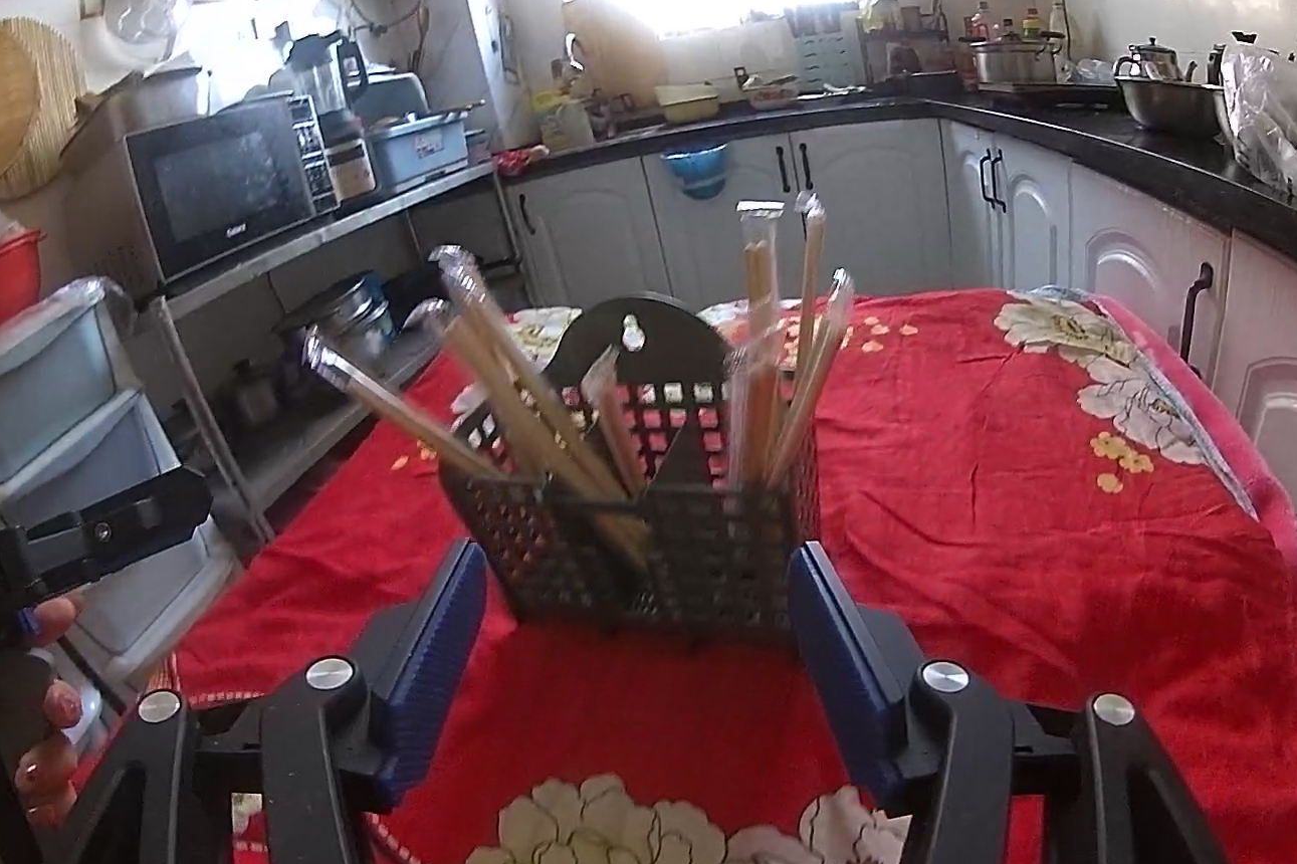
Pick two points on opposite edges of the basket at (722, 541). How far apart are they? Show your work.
Physical span ≈ 17.4 cm
Opposite edges: (615, 628), (651, 296)
Span in pixels = √((651 − 615)² + (628 − 296)²) = 334 px
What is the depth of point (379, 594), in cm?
38.1
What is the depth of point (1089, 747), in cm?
5.5
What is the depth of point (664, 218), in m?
1.678
